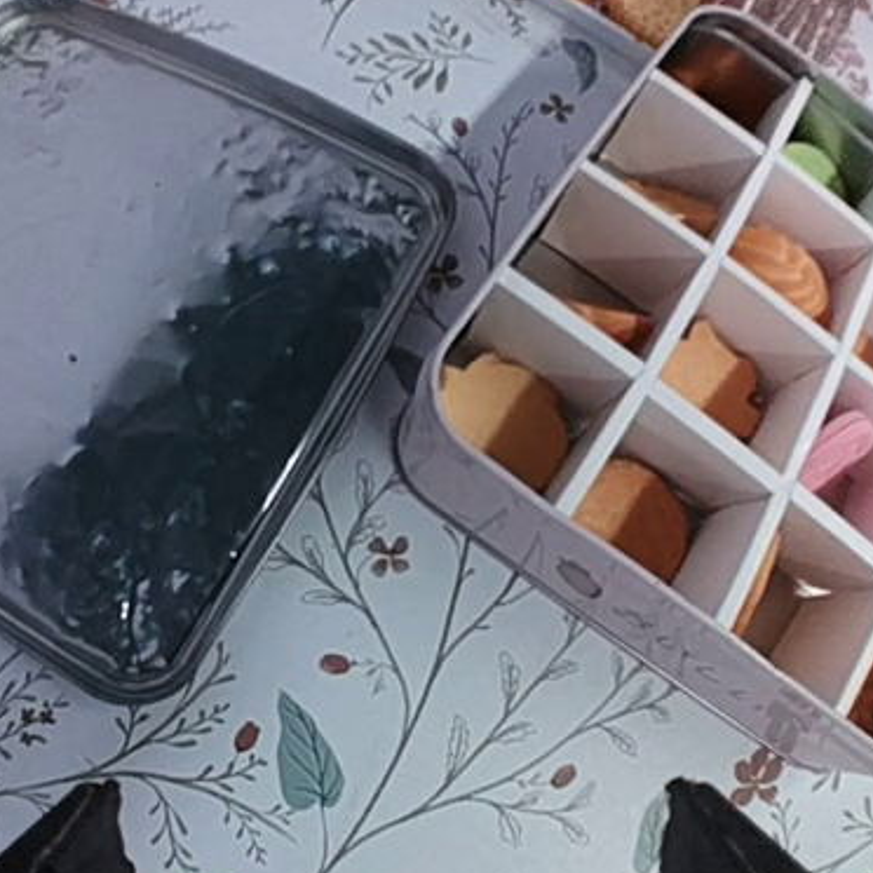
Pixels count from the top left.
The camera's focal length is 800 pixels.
To approach the metal lid from its side facing toward the gripper, should you come in from the left or right, in the camera's view?
right

Which side, right or left, should the arm veer to deliberately nudge the metal lid?
left

